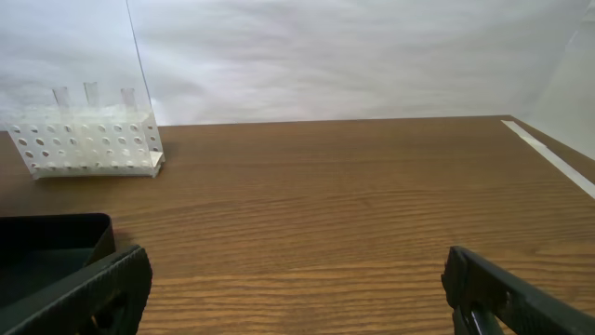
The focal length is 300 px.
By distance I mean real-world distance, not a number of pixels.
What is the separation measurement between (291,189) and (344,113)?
27.1 centimetres

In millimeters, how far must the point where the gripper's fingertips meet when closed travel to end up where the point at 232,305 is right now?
209

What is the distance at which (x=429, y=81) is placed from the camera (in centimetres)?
60.7

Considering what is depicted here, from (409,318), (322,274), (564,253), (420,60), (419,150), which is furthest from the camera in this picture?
(420,60)

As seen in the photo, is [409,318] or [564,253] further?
[564,253]

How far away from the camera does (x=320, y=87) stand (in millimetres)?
597

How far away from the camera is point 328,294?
0.287 meters

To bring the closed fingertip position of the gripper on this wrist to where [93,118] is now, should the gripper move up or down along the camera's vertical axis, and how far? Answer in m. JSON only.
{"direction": "up", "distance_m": 0.101}

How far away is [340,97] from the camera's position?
611 mm

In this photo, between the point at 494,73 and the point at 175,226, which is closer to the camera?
the point at 175,226

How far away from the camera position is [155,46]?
528 mm

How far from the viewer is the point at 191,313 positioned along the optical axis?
0.268 meters

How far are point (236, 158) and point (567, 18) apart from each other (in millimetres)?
665

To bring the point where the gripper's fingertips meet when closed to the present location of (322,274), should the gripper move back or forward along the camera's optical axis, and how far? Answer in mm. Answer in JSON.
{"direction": "forward", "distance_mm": 207}

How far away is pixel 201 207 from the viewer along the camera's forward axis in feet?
1.290

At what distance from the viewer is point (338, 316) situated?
267mm

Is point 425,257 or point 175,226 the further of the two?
point 175,226

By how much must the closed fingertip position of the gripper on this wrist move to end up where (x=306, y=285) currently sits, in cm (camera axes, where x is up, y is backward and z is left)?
(-8.2, -19.6, -0.8)

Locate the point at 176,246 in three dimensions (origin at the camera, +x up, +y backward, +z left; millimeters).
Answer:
(-83, -334, 135)

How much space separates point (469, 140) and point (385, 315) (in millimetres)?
425

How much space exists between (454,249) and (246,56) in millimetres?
535

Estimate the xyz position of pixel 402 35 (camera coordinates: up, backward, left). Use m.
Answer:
(0.247, -0.554, -0.191)

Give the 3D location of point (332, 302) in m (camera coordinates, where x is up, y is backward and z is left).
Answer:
(-0.122, -0.279, -0.032)

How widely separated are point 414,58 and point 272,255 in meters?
0.469

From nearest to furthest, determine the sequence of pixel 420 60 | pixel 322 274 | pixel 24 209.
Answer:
pixel 322 274 < pixel 24 209 < pixel 420 60

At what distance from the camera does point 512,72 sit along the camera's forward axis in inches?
24.10

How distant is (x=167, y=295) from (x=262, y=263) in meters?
0.093
